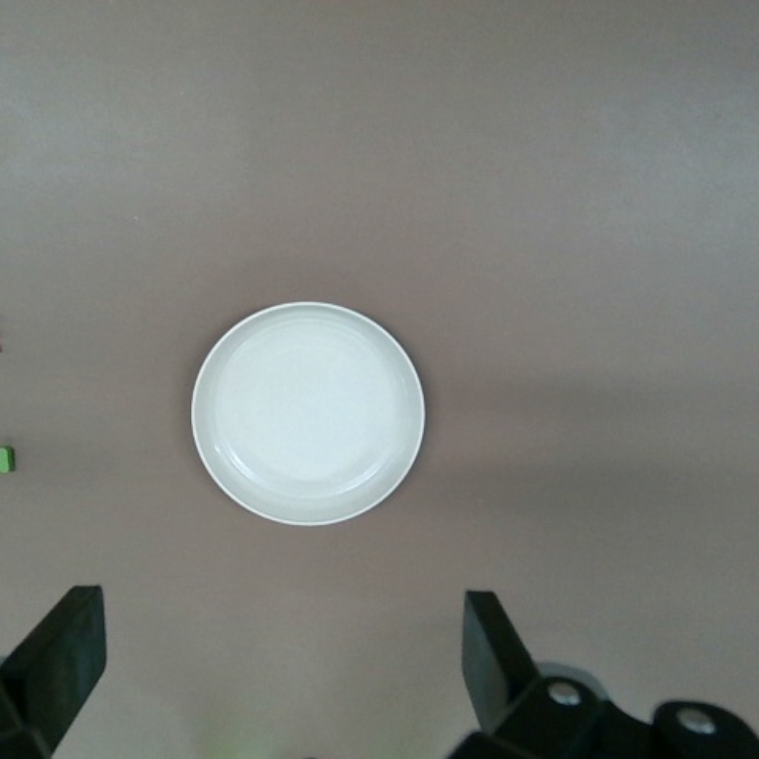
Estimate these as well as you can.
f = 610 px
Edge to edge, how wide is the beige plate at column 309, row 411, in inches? ~7.9 in
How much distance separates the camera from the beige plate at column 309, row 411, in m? ~0.540 m
